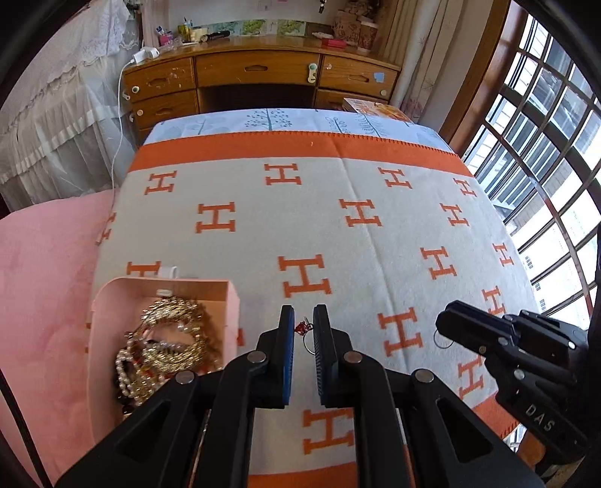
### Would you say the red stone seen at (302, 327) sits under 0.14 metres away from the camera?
No

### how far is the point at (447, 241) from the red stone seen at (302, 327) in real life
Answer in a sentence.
The distance is about 0.231 metres.

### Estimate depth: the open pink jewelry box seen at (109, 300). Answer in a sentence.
The depth is 0.154 metres.

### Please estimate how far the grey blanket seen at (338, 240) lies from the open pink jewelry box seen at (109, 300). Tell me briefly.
0.243 metres or so.

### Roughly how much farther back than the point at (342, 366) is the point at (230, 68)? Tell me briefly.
Close to 0.575 metres.

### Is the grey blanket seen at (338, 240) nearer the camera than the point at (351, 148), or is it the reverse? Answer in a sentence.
That would be the grey blanket seen at (338, 240).

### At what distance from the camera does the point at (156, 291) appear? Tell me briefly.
Somewhere near 0.176 metres.

